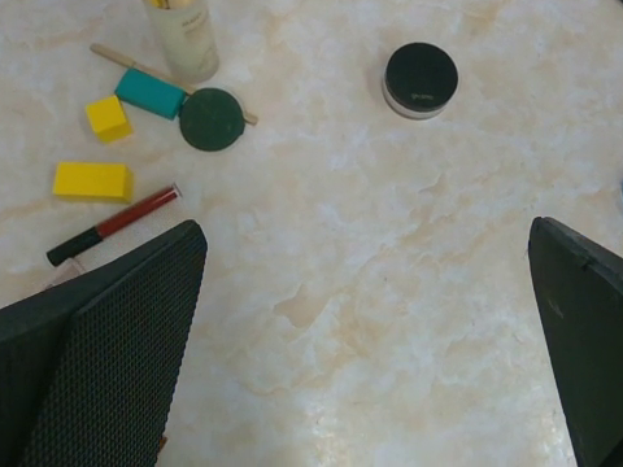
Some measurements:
Q: If the yellow cube @ (110,126) slides right in the image, does the sideways gap between it and the dark green disc get smaller?
1: yes
2: no
A: 1
Q: Does a leftward nudge carry the dark green disc away from the centre or toward the centre of the image?
1: toward the centre
2: away from the centre
A: 2
